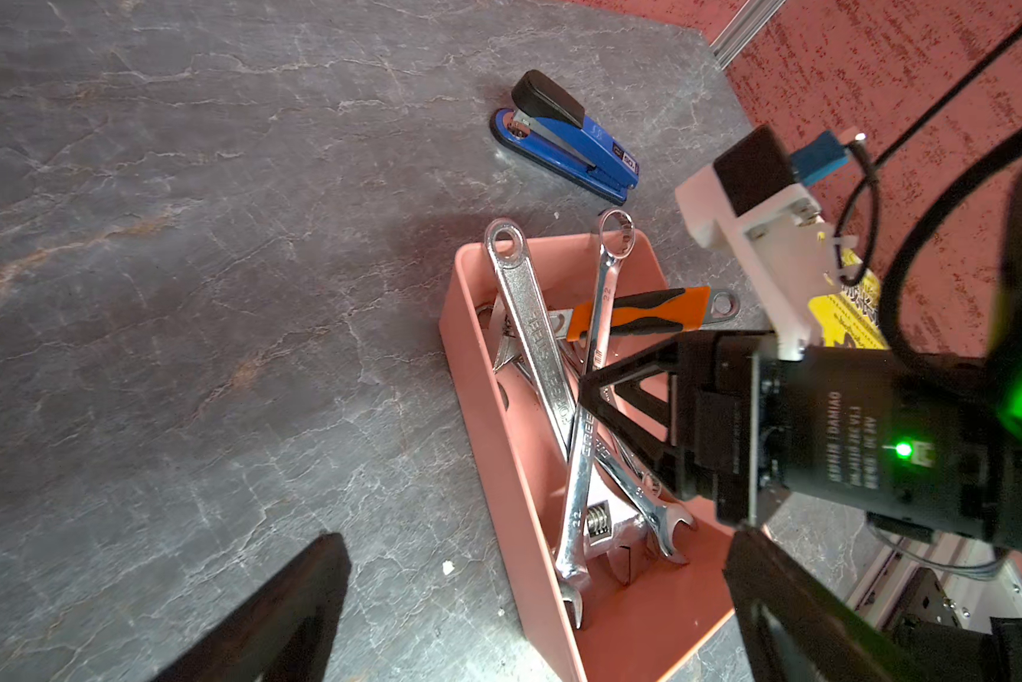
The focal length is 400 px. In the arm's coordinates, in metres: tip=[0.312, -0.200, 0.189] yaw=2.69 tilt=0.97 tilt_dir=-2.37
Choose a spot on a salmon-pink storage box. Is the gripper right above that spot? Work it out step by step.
Salmon-pink storage box: at (644, 611)
Going straight down, the gripper lands at: (407, 529)
Offset right in the picture ≈ 0.144 m
Offset up in the picture ≈ -0.046 m
Picture right, in the arm's axes = (cos(yaw), sin(yaw)) = (cos(2.69), sin(2.69)) = (-0.900, 0.436)
Picture up, in the arm's axes = (-sin(yaw), cos(yaw)) = (-0.436, -0.900)
Move = offset right * picture right + offset up * picture up = 0.144 * (-0.900, 0.436) + (-0.046) * (-0.436, -0.900) = (-0.110, 0.104) m
Goal = tip + move = (0.312, -0.200) + (-0.110, 0.104) = (0.202, -0.096) m
Distance to move = sqrt((-0.110)^2 + 0.104^2) = 0.151 m
Lined up (within 0.02 m)? 0.151 >= 0.02, so no
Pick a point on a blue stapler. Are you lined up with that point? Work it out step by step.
Blue stapler: at (564, 139)
Going straight down, the gripper lands at: (407, 529)
Offset right in the picture ≈ 0.098 m
Offset up in the picture ≈ 0.309 m
Picture right, in the arm's axes = (cos(yaw), sin(yaw)) = (cos(2.69), sin(2.69)) = (-0.900, 0.436)
Picture up, in the arm's axes = (-sin(yaw), cos(yaw)) = (-0.436, -0.900)
Move = offset right * picture right + offset up * picture up = 0.098 * (-0.900, 0.436) + 0.309 * (-0.436, -0.900) = (-0.223, -0.235) m
Goal = tip + move = (0.312, -0.200) + (-0.223, -0.235) = (0.089, -0.435) m
Distance to move = sqrt((-0.223)^2 + (-0.235)^2) = 0.324 m
Lined up (within 0.02 m)? 0.324 >= 0.02, so no
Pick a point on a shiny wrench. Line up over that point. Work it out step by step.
Shiny wrench: at (609, 291)
Going straight down, the gripper lands at: (407, 529)
Offset right in the picture ≈ 0.101 m
Offset up in the picture ≈ 0.136 m
Picture right, in the arm's axes = (cos(yaw), sin(yaw)) = (cos(2.69), sin(2.69)) = (-0.900, 0.436)
Picture up, in the arm's axes = (-sin(yaw), cos(yaw)) = (-0.436, -0.900)
Move = offset right * picture right + offset up * picture up = 0.101 * (-0.900, 0.436) + 0.136 * (-0.436, -0.900) = (-0.150, -0.078) m
Goal = tip + move = (0.312, -0.200) + (-0.150, -0.078) = (0.162, -0.278) m
Distance to move = sqrt((-0.150)^2 + (-0.078)^2) = 0.169 m
Lined up before moving (within 0.02 m)? 0.169 >= 0.02, so no
